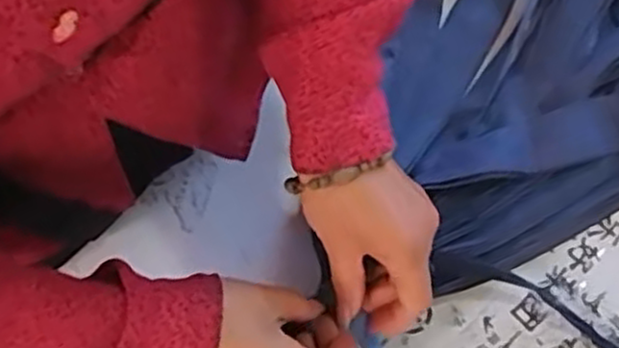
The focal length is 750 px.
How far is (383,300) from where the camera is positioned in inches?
18.26

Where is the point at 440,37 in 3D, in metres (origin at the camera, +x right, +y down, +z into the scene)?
(0.107, -0.110, 0.608)

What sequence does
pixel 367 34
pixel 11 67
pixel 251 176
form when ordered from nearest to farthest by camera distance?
pixel 11 67, pixel 367 34, pixel 251 176

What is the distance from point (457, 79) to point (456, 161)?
87 mm

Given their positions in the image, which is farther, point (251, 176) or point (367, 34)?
point (251, 176)

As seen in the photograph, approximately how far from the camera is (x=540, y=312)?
0.513 metres

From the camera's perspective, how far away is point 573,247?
0.527 m

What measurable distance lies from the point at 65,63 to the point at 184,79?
0.445ft

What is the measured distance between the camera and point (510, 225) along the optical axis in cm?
51.7

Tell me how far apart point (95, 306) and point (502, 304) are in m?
0.282

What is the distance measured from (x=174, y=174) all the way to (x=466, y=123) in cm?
22.8

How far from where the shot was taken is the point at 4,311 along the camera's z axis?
0.363 meters

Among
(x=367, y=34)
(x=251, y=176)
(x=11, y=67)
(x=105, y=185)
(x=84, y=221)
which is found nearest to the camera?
(x=11, y=67)

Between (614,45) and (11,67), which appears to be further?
(614,45)

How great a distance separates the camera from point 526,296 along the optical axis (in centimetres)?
51.9

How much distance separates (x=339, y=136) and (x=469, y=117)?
0.182 metres

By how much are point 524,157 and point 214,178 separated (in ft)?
0.779

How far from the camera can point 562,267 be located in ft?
1.717

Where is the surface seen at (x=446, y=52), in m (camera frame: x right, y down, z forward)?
(0.111, -0.098, 0.603)

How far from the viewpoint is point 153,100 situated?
44.3 centimetres

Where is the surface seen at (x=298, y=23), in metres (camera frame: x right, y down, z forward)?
(-0.004, -0.076, 0.393)

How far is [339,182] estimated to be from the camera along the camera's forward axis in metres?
0.411

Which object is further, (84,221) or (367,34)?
(84,221)
